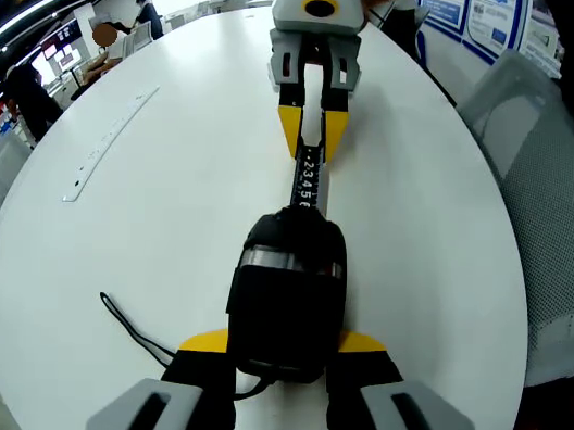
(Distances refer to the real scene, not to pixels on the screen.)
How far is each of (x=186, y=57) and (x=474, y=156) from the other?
2.335 feet

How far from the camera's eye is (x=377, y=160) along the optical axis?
221 mm

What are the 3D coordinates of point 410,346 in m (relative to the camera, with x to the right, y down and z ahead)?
(0.088, 0.093, 0.126)

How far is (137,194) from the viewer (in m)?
0.216

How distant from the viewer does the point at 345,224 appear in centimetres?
18.3

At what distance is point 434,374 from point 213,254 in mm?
196

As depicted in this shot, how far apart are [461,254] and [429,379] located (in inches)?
4.39

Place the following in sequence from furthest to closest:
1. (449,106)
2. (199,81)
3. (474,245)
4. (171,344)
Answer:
(199,81), (449,106), (474,245), (171,344)

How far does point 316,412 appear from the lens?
10.8 centimetres

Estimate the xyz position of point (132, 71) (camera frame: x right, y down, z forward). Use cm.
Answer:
(-54.4, -51.2, 54.7)

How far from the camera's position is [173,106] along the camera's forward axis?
1.033ft

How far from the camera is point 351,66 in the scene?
0.171 m

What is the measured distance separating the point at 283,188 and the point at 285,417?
185 millimetres

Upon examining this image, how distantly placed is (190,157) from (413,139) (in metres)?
0.263

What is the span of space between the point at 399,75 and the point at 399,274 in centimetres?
40.3

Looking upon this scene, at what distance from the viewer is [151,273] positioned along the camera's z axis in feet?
0.549

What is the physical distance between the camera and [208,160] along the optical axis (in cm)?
23.3

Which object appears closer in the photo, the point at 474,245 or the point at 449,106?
the point at 474,245

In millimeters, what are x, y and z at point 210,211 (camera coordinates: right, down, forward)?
(-68, -4, 197)

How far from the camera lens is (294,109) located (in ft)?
0.605

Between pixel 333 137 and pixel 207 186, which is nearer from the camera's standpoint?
pixel 333 137

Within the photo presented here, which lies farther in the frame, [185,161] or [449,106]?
[449,106]

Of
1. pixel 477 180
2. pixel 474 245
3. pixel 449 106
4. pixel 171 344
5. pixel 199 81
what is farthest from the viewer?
pixel 199 81
